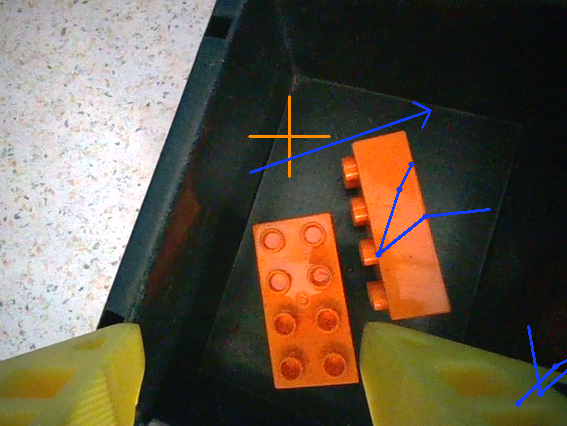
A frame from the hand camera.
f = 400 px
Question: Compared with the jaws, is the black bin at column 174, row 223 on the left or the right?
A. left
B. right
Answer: A

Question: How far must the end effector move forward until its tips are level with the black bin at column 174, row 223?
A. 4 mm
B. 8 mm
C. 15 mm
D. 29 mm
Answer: D

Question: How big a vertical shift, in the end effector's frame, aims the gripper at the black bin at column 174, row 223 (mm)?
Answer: Up 16 mm.

